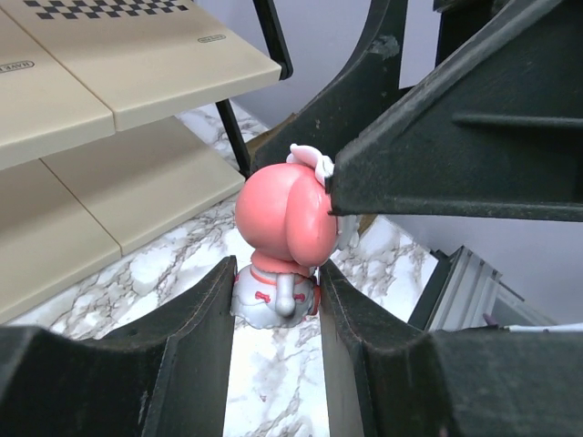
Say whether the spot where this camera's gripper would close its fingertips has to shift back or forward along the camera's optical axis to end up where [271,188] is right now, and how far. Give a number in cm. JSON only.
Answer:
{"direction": "back", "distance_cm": 3.4}

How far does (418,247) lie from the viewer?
0.687 meters

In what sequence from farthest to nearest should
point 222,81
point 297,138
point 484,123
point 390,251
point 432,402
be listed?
point 390,251, point 222,81, point 297,138, point 484,123, point 432,402

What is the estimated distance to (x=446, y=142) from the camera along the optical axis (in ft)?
0.283

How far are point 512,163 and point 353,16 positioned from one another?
1.994 ft

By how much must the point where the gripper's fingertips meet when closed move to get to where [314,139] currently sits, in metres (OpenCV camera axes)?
(0.016, -0.058, 0.019)

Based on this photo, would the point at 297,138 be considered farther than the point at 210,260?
No

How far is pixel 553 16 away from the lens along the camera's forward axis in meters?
0.087

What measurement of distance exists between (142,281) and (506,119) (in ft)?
1.516

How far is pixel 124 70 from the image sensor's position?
348 millimetres

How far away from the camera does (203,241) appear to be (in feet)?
1.742

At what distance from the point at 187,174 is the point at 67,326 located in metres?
0.269

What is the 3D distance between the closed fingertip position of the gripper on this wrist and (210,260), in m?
0.385

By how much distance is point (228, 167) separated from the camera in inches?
23.73

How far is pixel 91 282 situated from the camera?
1.442ft

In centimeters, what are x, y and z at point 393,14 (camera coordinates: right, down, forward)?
(4.9, -10.2, 17.3)

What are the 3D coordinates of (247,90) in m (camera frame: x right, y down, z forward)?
(-0.056, -0.158, 0.424)

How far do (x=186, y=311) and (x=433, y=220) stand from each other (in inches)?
27.65

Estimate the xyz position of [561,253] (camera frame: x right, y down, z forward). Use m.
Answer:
(0.460, 0.053, 0.606)

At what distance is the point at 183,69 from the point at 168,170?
0.687 ft

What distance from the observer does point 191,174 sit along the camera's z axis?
0.568m

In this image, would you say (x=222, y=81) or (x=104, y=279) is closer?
(x=222, y=81)

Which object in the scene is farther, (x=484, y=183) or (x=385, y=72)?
(x=385, y=72)

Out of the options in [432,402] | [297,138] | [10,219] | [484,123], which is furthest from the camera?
[10,219]

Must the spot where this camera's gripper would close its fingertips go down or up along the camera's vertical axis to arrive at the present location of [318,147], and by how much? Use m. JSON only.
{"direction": "up", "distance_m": 0.054}

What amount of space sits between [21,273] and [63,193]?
4.90 inches

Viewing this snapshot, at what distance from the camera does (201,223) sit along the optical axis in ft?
1.805
